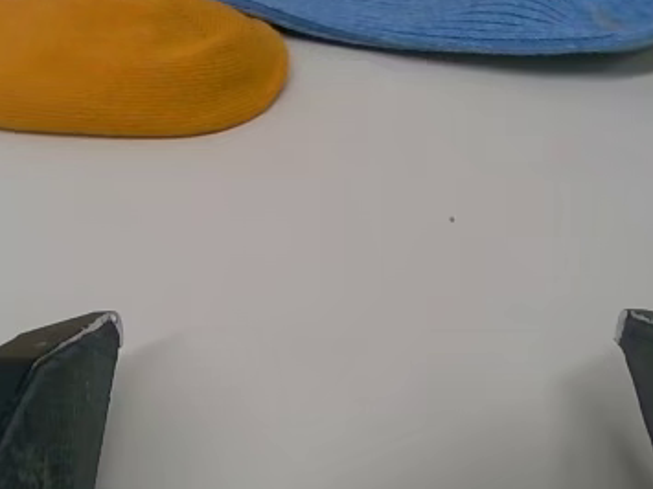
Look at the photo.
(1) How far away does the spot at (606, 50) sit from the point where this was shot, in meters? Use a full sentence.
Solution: Relative to the camera, the spot at (606, 50) sits at a depth of 0.179 m.
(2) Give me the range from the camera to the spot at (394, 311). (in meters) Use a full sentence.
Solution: From the viewpoint of this photo, the spot at (394, 311) is 0.118 m away.
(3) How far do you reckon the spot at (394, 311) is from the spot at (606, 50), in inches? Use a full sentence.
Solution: The actual distance between the spot at (394, 311) and the spot at (606, 50) is close to 4.0 in.
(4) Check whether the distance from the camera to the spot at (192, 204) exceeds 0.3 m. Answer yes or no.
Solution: no
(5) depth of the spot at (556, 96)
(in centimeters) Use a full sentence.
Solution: The spot at (556, 96) appears at a camera distance of 17.3 cm.
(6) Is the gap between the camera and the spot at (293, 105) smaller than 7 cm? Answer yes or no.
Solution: no
